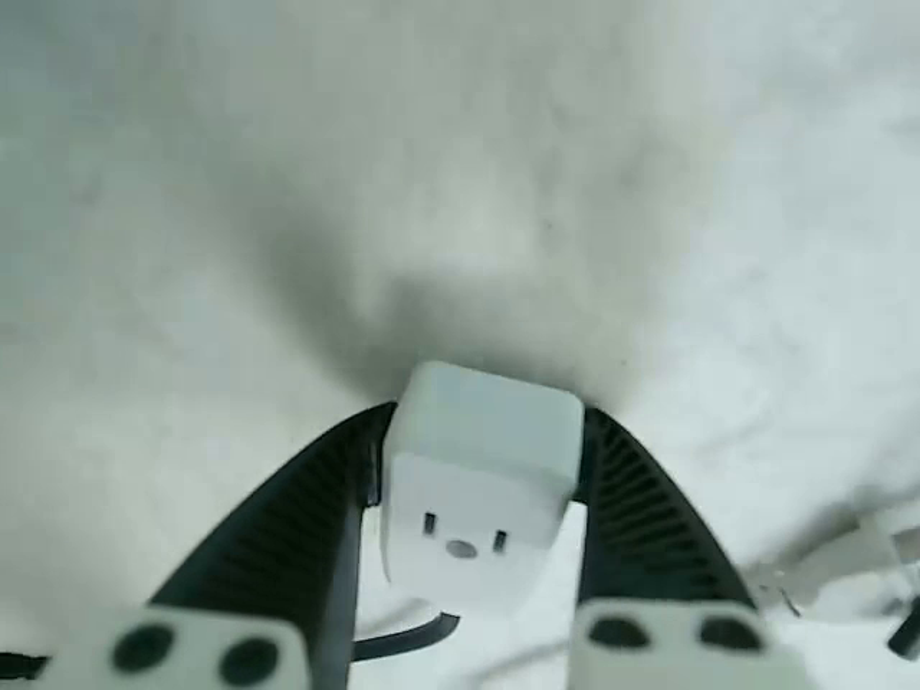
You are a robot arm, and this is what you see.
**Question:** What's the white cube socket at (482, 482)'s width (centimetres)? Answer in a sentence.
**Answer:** The true width of the white cube socket at (482, 482) is 3.2 centimetres.

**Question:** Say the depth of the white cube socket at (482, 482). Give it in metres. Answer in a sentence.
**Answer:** Seen from the camera, the white cube socket at (482, 482) lies at a depth of 0.107 metres.

